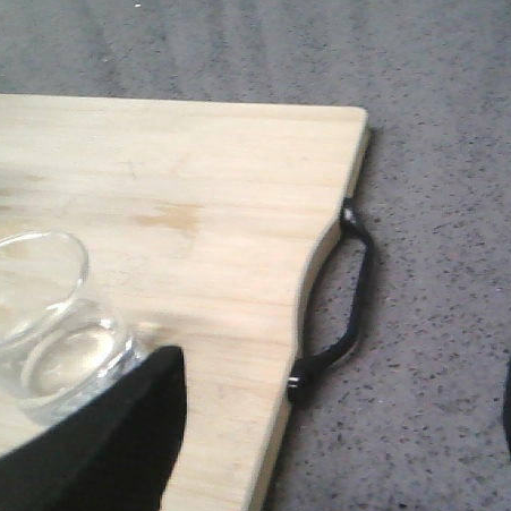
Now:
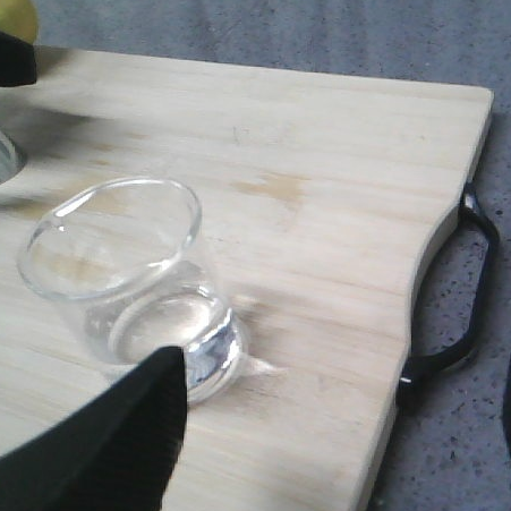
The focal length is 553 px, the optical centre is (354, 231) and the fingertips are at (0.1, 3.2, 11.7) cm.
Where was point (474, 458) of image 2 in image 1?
[356, 437]
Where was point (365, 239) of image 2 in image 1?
[256, 259]
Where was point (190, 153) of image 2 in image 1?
[89, 191]
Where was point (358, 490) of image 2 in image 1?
[254, 477]
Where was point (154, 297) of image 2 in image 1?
[62, 333]
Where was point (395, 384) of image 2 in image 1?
[285, 384]
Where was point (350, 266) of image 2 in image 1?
[243, 285]
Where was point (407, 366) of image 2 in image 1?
[295, 367]
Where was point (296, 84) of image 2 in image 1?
[187, 114]
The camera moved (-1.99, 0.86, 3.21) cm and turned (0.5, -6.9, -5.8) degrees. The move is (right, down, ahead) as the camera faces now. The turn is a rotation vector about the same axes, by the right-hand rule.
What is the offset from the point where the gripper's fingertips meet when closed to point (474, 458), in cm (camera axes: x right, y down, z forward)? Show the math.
In image 1: (356, 437)
Lens distortion: small
Corrected for the turn = (356, 437) rotated by (-0.5, 6.9, 5.8) degrees = (402, 446)
Disparity in x = 402 - 474 = -72 px
Pixels from centre = 402 - 354 = 48 px
Depth = (focal length * move right - pixels from centre * move ahead) / disparity = (553 * (-1.99) - 48 * 3.21) / (-72) = (-1100.47 - 154.08) / (-72) = -1254.55 / (-72) = 17.4 cm
Right of the camera = (x - centre x) * depth / focal length = (474 - 354) * 17.4 / 553 = 3.8 cm
Down from the camera = (y - centre y) * depth / focal length = (458 - 231) * 17.4 / 553 = 7.1 cm
Offset = (right, down, depth) - fingertips = (3.8, 7.1, 17.4) - (0.1, 3.2, 11.7) = (3.7, 3.9, 5.7) cm
Between the fingers? no
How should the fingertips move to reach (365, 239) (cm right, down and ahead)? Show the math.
In image 1: (256, 259)
Lens distortion: small
Corrected for the turn = (256, 259) rotated by (-0.5, 6.9, 5.8) degrees = (321, 257)
Disparity in x = 321 - 365 = -44 px
Pixels from centre = 321 - 354 = -33 px
Depth = (focal length * move right - pixels from centre * move ahead) / disparity = (553 * (-1.99) - (-33) * 3.21) / (-44) = (-1100.47 - (-105.93)) / (-44) = -994.54 / (-44) = 22.6 cm
Right of the camera = (x - centre x) * depth / focal length = (365 - 354) * 22.6 / 553 = 0.4 cm
Down from the camera = (y - centre y) * depth / focal length = (239 - 231) * 22.6 / 553 = 0.3 cm
Offset = (right, down, depth) - fingertips = (0.4, 0.3, 22.6) - (0.1, 3.2, 11.7) = (0.3, -2.9, 10.9) cm
Between the fingers? no
